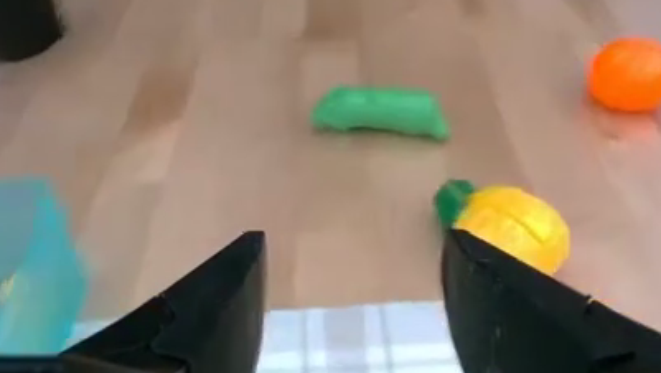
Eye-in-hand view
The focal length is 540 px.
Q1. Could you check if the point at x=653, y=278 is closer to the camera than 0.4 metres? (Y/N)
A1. Y.

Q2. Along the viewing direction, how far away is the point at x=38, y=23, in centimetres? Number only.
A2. 48.2

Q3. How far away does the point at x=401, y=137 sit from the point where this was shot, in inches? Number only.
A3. 14.8

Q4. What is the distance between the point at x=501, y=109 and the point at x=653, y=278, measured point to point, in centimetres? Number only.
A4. 15.2

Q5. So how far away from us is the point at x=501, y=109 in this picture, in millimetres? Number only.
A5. 389

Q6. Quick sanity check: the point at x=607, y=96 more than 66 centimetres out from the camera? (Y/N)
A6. N.

